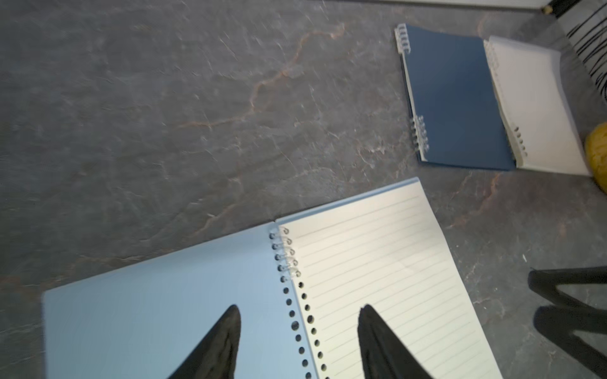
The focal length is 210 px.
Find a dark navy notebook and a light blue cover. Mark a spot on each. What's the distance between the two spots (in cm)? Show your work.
Dark navy notebook: at (454, 108), depth: about 30.0 cm
Light blue cover: at (127, 320), depth: about 16.7 cm
Gap in the image plane: about 40.8 cm
Depth gap = 30.0 - 16.7 = 13.3 cm
Total distance = sqrt(gap in the image plane^2 + depth gap^2) = sqrt(40.8^2 + 13.3^2) = 42.9 cm
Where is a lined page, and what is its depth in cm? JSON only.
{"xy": [374, 255], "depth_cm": 22.2}
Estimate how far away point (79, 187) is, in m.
0.183
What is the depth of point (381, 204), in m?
0.239
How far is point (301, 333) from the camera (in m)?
0.190
